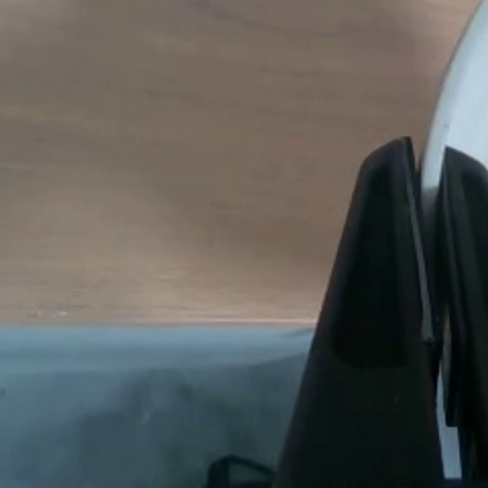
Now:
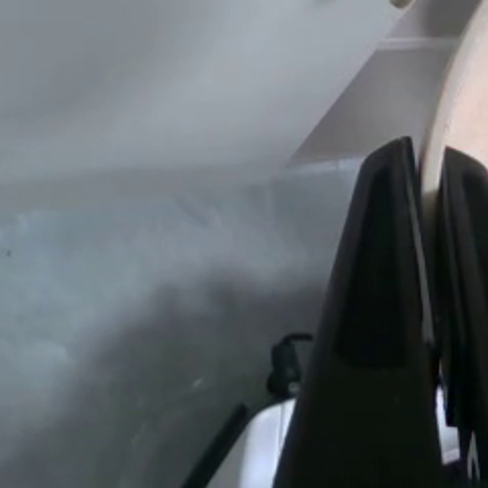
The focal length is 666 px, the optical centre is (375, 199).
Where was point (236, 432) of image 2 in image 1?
out of view
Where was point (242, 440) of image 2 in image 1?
out of view
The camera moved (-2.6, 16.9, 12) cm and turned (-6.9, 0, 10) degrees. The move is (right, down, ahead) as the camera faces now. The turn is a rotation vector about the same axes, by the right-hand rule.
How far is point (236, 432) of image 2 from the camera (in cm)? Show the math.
Match in image 1: out of view, so can't triangulate
Estimated depth ≈ 56.7 cm
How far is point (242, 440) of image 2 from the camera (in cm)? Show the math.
Match in image 1: out of view, so can't triangulate
Estimated depth ≈ 56.0 cm
